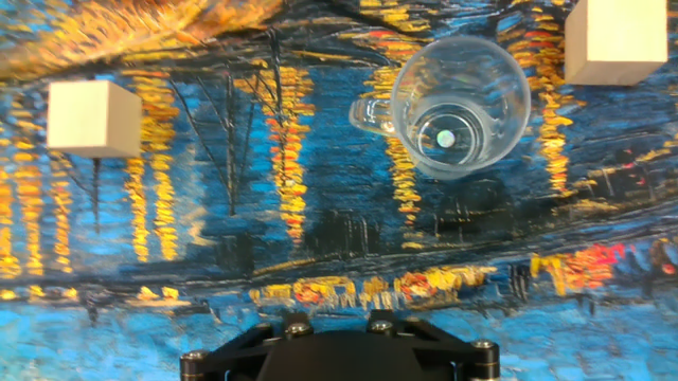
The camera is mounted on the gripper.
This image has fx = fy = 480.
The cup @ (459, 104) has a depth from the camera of 0.444 m.
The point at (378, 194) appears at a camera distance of 0.454 m.
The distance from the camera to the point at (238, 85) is 0.482 m.
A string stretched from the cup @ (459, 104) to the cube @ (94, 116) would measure 0.335 m.
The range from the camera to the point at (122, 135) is 0.462 m.
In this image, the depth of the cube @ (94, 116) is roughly 0.439 m.
